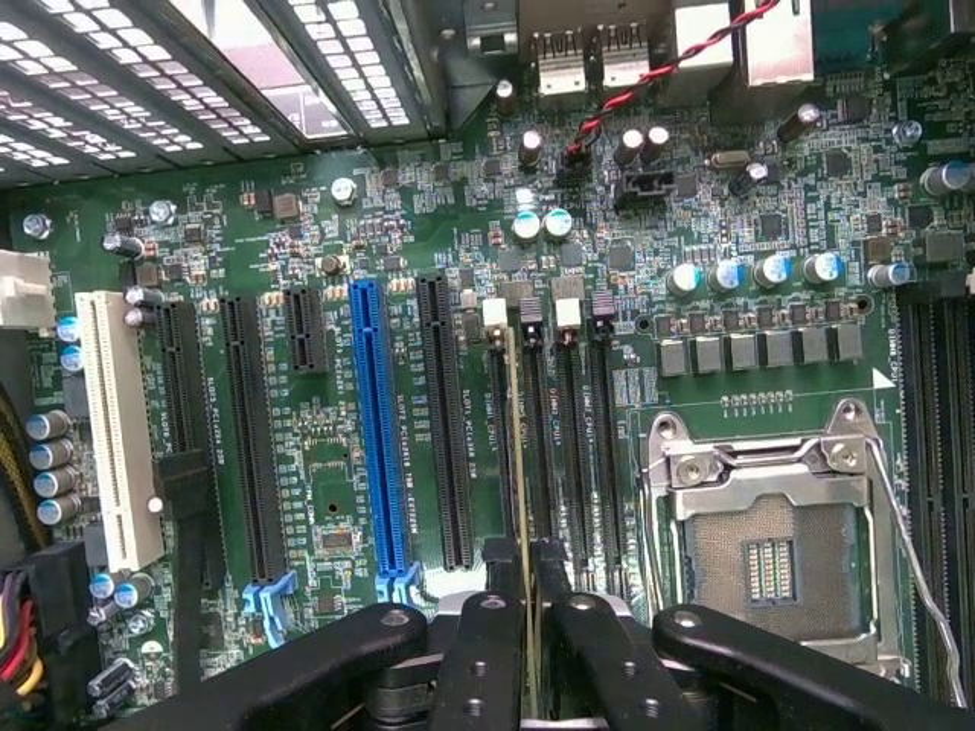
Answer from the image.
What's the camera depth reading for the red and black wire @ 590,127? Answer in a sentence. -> In camera coordinates, the red and black wire @ 590,127 has a depth of 15.6cm.
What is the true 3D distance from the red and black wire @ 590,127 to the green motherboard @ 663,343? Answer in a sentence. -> The segment joining the red and black wire @ 590,127 and the green motherboard @ 663,343 has a length of 6.6cm.
